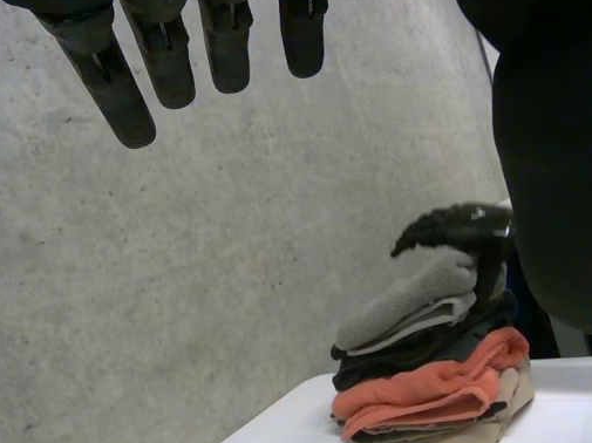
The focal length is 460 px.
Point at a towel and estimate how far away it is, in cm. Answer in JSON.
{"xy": [446, 390], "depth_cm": 51.2}
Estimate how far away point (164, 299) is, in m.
0.752
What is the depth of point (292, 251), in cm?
101.8
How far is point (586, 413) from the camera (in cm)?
51.8
